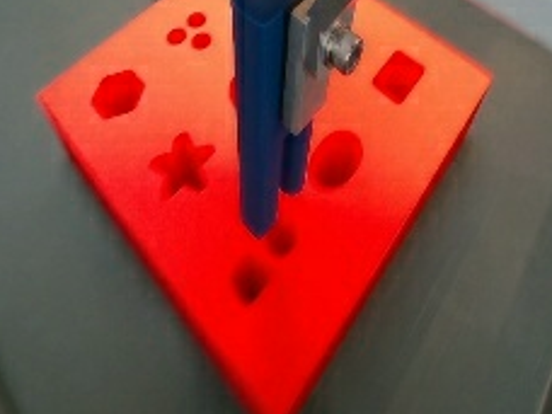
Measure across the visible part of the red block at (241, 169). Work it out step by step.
Actual size ≈ 23.4 cm
Opposite edges: (73, 67), (388, 258)
Size in pixels = √((388 - 73)² + (258 - 67)²) = 368 px
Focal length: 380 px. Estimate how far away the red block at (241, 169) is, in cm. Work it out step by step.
Distance = focal length × actual size / size in pixels = 380 × 23.4 / 368 = 24.2 cm
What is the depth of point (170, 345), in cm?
23.3
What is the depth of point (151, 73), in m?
0.271
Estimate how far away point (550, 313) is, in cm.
23.6
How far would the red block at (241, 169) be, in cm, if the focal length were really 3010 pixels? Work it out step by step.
Distance = focal length × actual size / size in pixels = 3010 × 23.4 / 368 = 191.4 cm
